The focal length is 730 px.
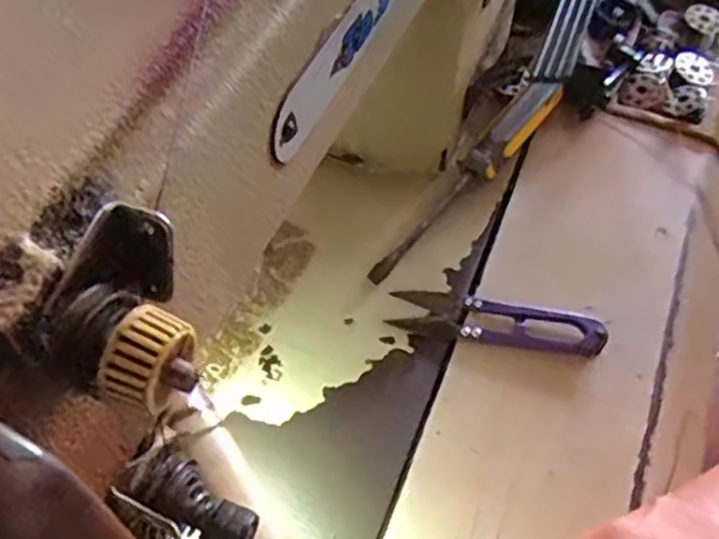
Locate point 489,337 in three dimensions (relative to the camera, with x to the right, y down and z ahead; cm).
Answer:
(6.1, 3.2, 34.2)

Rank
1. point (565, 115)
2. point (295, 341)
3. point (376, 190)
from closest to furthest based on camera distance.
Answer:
point (295, 341)
point (376, 190)
point (565, 115)

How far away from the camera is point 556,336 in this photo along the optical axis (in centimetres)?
34.3

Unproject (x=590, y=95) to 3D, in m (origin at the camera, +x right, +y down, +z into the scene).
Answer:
(0.136, -0.103, 0.428)

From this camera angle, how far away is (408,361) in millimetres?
339

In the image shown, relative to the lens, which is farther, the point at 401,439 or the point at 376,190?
the point at 376,190

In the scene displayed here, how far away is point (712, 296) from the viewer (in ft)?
1.216

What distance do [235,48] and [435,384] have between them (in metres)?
0.222

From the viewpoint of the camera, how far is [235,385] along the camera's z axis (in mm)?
328

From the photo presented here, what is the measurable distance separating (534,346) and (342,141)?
0.501ft

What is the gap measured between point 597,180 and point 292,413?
21.7 cm

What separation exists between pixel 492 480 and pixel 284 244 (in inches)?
6.08

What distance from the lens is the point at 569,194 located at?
0.397 metres

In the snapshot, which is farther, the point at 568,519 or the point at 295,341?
the point at 295,341

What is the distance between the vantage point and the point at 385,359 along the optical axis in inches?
13.34

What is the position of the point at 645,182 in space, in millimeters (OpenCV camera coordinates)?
(159, -48, 404)

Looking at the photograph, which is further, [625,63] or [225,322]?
[625,63]

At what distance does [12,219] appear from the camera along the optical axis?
0.349 ft

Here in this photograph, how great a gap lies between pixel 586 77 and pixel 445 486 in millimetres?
255

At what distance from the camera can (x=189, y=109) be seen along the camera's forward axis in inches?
5.18

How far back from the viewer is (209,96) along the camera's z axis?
0.135m

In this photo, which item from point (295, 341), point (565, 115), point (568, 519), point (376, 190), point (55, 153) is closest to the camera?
point (55, 153)

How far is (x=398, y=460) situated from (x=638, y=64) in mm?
289
